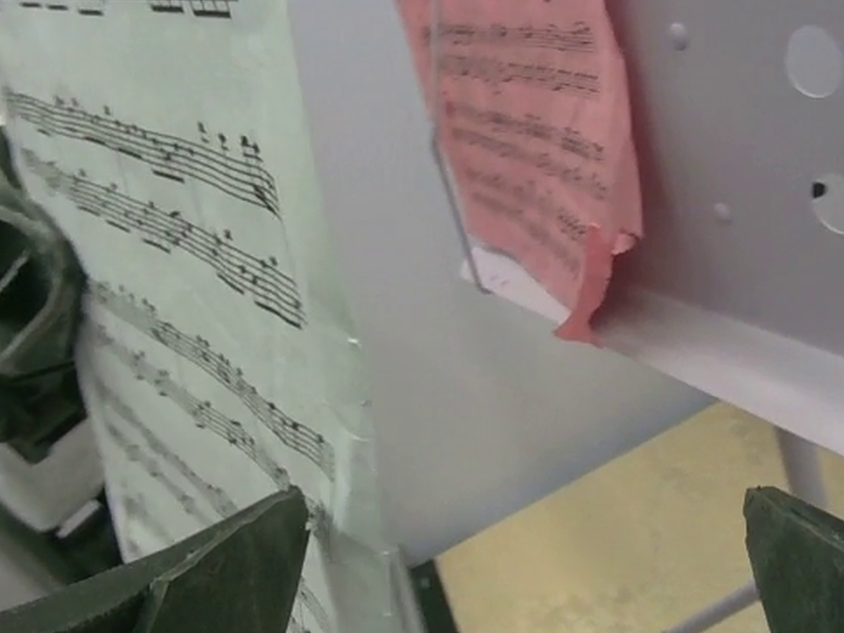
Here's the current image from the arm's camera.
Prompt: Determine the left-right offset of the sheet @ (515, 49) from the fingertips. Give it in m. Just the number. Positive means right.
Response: -0.004

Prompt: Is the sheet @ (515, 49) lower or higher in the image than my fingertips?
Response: higher

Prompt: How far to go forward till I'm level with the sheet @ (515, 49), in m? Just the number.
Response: 0.236

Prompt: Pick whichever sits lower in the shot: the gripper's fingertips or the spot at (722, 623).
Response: the spot at (722, 623)

